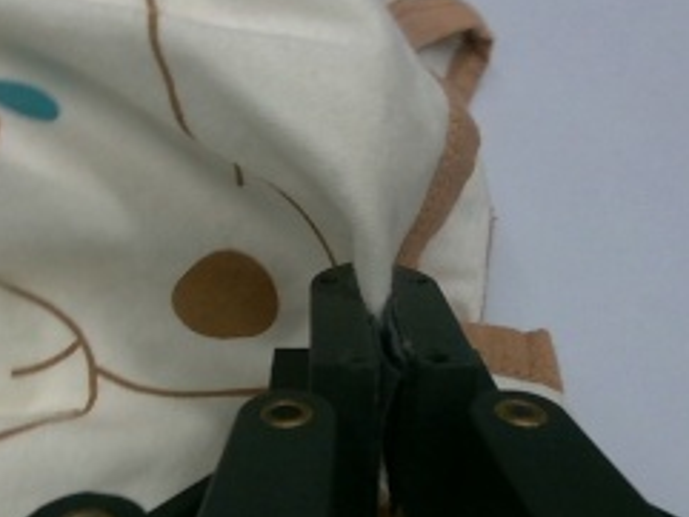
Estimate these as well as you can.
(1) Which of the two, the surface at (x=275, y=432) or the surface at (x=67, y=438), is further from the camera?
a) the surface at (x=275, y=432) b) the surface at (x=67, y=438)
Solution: b
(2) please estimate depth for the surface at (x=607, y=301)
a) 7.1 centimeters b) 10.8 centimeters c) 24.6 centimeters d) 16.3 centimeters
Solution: d
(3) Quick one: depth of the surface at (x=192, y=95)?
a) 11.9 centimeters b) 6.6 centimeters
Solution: a
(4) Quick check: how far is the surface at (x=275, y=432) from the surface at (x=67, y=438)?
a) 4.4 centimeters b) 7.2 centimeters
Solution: a
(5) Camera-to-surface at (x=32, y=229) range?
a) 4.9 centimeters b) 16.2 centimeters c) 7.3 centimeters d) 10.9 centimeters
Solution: d
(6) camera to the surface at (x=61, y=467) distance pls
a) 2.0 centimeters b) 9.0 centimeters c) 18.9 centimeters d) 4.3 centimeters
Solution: b
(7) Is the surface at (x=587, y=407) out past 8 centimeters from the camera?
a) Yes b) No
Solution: a
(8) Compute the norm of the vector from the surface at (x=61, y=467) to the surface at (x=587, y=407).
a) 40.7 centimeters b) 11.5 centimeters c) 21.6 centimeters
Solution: b
